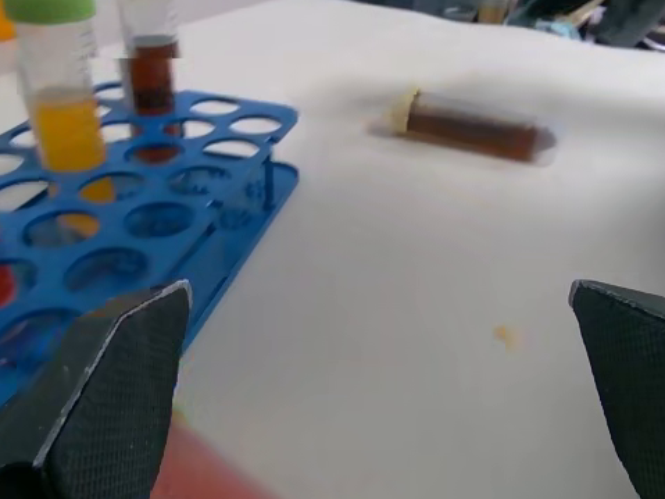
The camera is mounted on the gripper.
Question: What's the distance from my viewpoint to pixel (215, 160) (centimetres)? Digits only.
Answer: 26.1

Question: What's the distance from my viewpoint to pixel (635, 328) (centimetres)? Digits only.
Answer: 8.0

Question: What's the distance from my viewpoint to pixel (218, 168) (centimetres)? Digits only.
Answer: 25.5

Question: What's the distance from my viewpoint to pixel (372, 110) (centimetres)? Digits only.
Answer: 43.3

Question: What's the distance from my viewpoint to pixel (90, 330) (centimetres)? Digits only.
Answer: 7.3

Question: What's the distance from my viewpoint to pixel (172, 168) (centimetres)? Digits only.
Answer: 25.2

